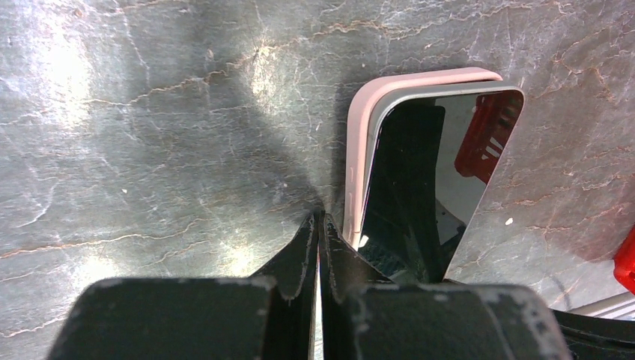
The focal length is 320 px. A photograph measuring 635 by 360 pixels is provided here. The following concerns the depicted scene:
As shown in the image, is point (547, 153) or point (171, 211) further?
point (547, 153)

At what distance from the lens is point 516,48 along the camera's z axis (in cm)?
14.8

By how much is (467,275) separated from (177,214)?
211 millimetres

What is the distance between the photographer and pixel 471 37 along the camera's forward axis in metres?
0.136

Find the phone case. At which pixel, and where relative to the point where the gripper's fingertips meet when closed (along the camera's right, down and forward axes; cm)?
(356,157), offset (1.6, -2.8, -1.6)

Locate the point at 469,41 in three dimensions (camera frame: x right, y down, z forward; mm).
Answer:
(62, -59, 136)

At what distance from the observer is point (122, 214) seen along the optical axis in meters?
0.115

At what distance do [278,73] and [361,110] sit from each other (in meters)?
0.034

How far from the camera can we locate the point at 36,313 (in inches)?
4.77

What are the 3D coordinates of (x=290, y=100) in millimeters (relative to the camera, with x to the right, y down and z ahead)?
(-12, -29, 118)

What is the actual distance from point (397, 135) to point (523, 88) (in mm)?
84

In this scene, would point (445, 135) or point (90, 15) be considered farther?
point (445, 135)

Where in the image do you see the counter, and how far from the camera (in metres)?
(150, 150), 0.107 metres

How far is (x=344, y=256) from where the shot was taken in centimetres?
9.3

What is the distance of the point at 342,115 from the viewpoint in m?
0.130

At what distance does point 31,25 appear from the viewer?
81mm

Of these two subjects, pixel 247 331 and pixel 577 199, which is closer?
pixel 247 331

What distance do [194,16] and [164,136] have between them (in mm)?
39

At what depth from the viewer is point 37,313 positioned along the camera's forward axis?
0.398 ft
